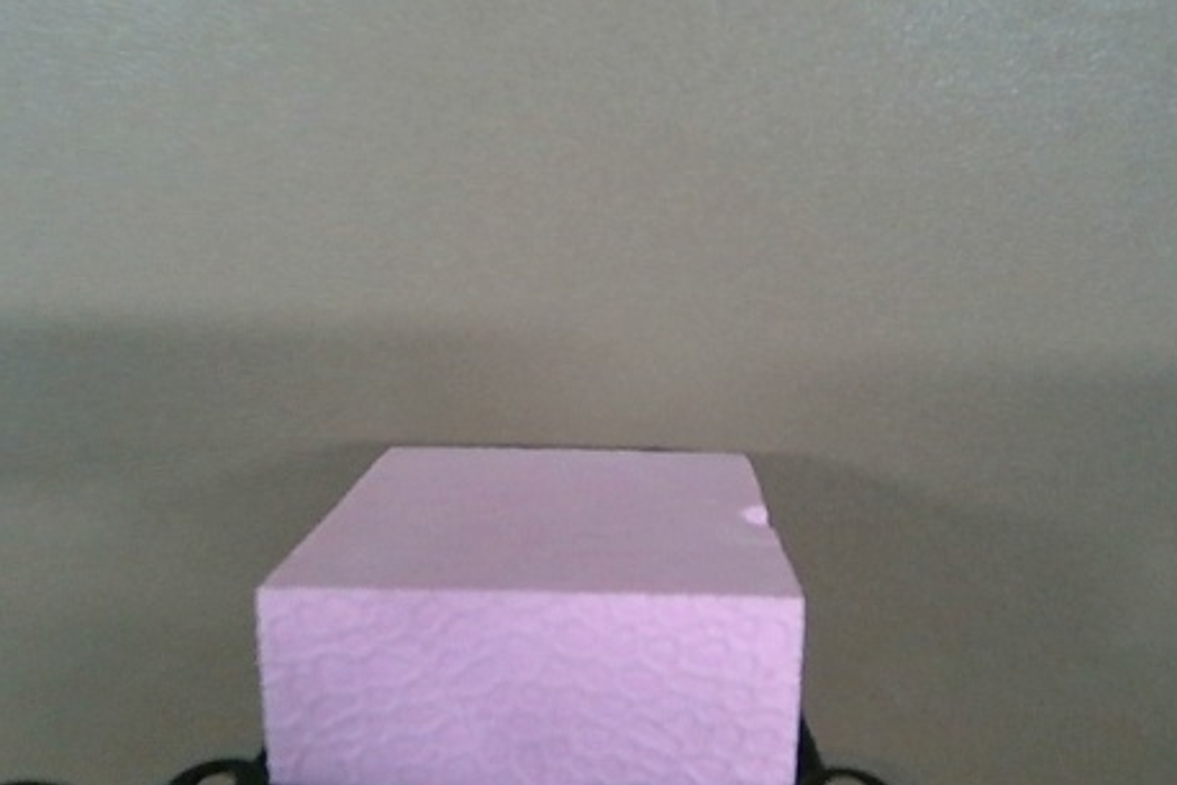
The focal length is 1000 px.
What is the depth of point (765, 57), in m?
0.175
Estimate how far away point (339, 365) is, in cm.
18.6
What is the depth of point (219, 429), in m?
0.189
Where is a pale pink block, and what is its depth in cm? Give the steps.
Position in the image: (506, 627)
Edges: (260, 628), (801, 628)
Apparent span = 801 - 260 = 541 px
Actual span ~ 5.9 cm
Distance = focal length * actual span / apparent span = 1000 * 5.9 / 541 = 10.9 cm
